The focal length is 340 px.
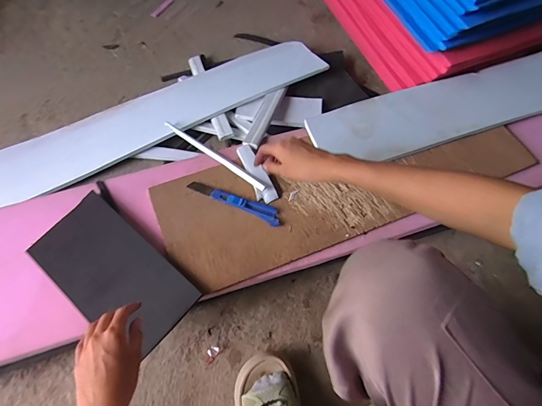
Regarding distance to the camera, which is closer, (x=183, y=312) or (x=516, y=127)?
(x=183, y=312)

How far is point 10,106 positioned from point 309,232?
777 mm

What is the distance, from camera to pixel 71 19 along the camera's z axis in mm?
897

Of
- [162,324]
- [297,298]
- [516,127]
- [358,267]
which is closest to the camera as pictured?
[358,267]

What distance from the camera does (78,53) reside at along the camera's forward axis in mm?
847

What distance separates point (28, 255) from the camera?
1.769 ft

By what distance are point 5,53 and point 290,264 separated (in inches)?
36.52

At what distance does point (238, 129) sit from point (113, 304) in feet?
1.423

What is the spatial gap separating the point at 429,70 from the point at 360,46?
0.652 ft

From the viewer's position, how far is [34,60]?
32.80 inches

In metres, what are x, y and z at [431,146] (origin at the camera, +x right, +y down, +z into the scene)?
(0.310, -0.111, 0.696)

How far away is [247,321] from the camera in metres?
0.627

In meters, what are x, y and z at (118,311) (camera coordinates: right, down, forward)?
(-0.185, 0.131, 0.392)

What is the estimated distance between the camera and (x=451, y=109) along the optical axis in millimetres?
780

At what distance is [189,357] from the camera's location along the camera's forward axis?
591 mm

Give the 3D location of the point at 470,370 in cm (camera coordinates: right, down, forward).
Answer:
(15.9, 13.5, 28.9)

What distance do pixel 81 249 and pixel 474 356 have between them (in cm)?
55.1

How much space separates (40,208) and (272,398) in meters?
0.511

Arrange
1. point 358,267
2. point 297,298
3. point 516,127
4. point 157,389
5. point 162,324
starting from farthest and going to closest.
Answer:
point 516,127
point 297,298
point 157,389
point 162,324
point 358,267

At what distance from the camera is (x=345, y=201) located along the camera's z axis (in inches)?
25.04

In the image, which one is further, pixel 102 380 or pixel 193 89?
pixel 193 89

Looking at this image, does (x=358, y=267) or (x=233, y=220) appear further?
(x=233, y=220)

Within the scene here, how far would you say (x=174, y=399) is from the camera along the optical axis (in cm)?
56.2
